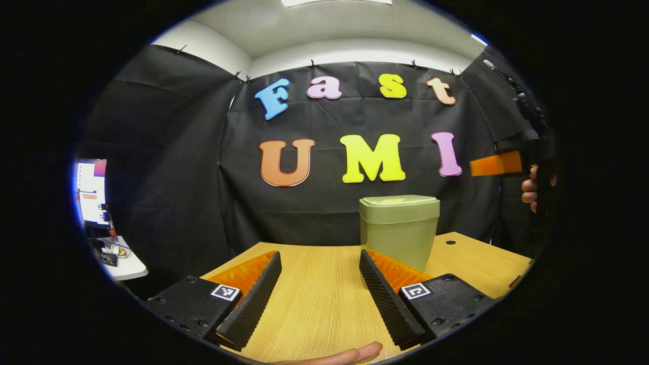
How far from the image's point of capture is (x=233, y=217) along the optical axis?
777 millimetres

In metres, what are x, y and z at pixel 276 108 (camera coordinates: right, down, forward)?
(-0.284, -0.538, 0.851)

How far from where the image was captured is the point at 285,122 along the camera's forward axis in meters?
0.85

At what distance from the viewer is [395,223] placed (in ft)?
1.00

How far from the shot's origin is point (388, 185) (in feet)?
2.55

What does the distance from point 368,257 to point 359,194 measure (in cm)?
68.1

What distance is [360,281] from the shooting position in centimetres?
38.3

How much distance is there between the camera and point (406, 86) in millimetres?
753

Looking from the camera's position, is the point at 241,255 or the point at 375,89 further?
the point at 375,89

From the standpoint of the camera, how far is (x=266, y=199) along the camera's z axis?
0.79m

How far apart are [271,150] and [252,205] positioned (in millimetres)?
350

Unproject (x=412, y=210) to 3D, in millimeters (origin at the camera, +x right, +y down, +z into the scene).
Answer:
(188, 58, 301)

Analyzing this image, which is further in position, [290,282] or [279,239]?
[279,239]

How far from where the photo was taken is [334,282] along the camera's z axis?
1.279ft

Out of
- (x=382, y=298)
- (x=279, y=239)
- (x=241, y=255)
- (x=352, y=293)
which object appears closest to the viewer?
(x=382, y=298)

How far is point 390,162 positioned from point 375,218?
560 millimetres

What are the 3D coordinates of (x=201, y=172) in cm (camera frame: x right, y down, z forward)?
(-61.5, -8.1, 64.8)

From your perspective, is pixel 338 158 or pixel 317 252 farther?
pixel 338 158

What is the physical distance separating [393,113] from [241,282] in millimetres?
993

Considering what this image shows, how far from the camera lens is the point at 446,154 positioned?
2.255 feet

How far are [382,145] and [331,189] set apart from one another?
0.38m

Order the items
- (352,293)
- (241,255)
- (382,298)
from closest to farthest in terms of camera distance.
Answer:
(382,298) < (352,293) < (241,255)

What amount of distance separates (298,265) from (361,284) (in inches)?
9.03
